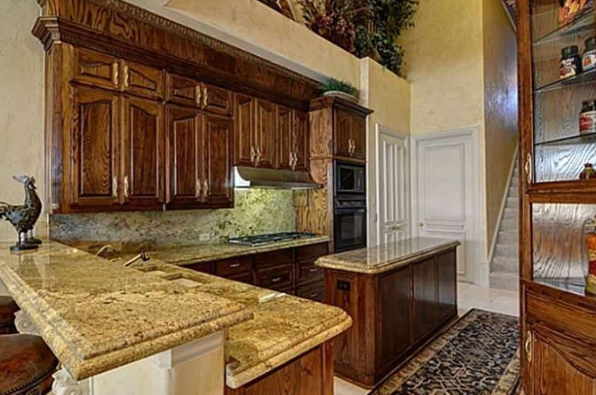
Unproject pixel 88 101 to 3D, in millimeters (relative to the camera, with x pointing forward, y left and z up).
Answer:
(2498, 1494, 687)

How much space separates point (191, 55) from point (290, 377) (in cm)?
291

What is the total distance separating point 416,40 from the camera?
6.16m

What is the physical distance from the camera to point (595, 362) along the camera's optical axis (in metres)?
1.48

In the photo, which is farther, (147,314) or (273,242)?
(273,242)

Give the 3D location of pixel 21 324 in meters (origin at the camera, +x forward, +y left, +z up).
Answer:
(2.08, 1.65, -0.76)

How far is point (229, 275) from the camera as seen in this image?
3.18 meters

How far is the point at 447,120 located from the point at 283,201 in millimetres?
3139

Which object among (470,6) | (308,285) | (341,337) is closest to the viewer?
(341,337)

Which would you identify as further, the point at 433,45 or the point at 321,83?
the point at 433,45

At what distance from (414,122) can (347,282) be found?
13.9 ft

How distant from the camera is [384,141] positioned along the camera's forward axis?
545cm

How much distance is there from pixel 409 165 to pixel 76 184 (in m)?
5.12

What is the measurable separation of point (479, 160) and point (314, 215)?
285cm

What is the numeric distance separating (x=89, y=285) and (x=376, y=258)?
7.16ft

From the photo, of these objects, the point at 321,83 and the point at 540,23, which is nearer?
the point at 540,23

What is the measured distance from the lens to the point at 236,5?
3321 mm

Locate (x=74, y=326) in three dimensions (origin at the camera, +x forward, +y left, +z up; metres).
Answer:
(0.69, 0.44, -0.25)

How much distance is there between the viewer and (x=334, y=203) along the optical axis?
4.38 m

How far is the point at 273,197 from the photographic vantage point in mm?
4442

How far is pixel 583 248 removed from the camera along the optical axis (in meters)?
1.89

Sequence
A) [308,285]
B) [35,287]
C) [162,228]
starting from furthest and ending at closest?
[308,285] > [162,228] > [35,287]

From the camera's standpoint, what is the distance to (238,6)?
334 cm
